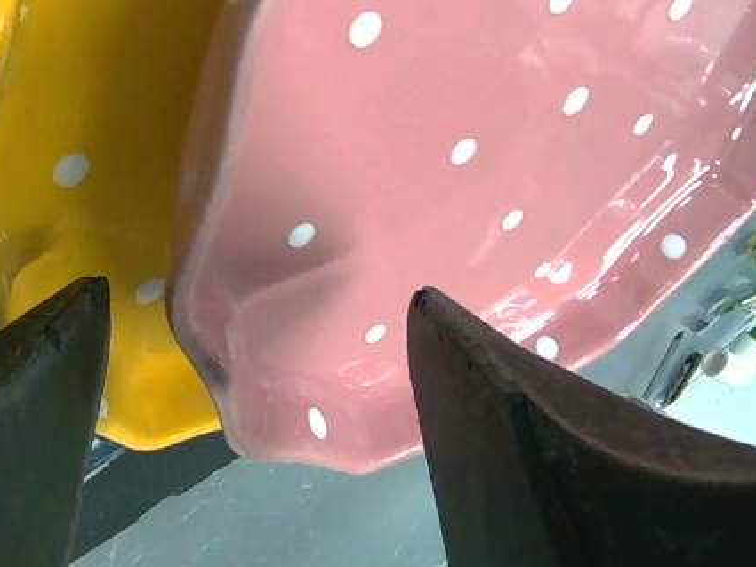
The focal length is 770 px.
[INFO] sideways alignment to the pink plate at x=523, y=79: Right: 5 cm
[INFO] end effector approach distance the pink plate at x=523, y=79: 4 cm
